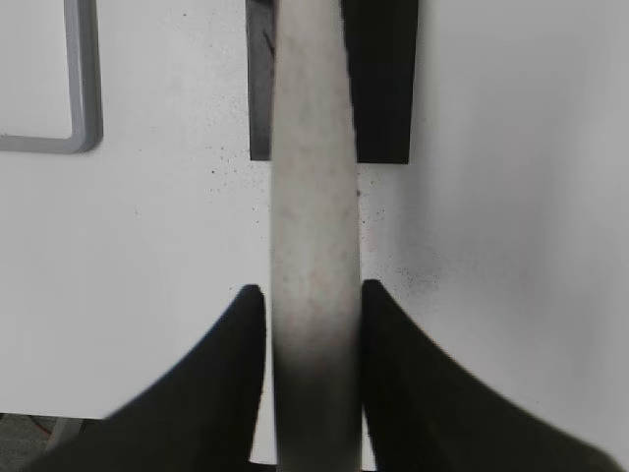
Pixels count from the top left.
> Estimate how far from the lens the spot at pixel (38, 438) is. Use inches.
around 49.2in
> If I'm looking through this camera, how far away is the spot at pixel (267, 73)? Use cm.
around 23.0cm
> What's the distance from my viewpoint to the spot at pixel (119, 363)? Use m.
around 0.280m
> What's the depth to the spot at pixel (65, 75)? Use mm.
around 233mm
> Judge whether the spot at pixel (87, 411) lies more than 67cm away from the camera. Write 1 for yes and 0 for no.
0
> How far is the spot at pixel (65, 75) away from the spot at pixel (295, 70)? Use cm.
around 18.9cm
